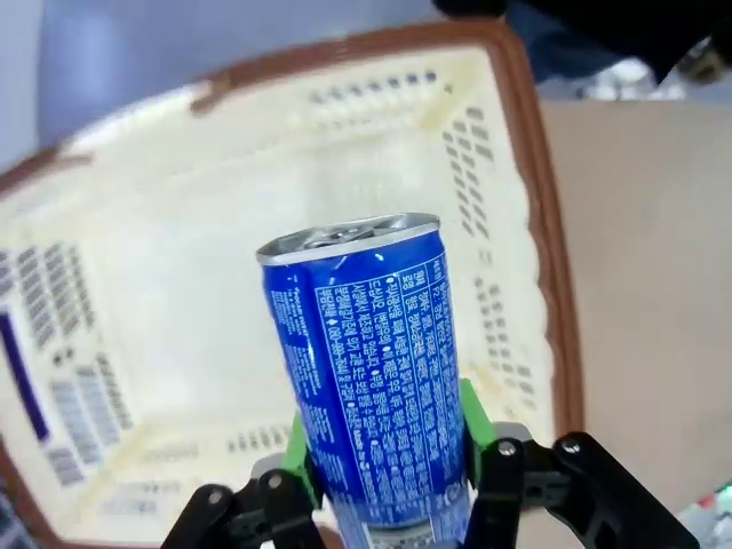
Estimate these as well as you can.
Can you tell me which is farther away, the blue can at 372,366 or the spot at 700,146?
the spot at 700,146

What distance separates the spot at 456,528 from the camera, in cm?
about 11.6 cm

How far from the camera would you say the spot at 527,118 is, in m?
about 0.167 m

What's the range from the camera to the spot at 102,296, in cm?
about 36.1 cm

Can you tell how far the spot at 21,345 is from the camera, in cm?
about 23.8 cm

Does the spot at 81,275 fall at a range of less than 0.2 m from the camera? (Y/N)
N

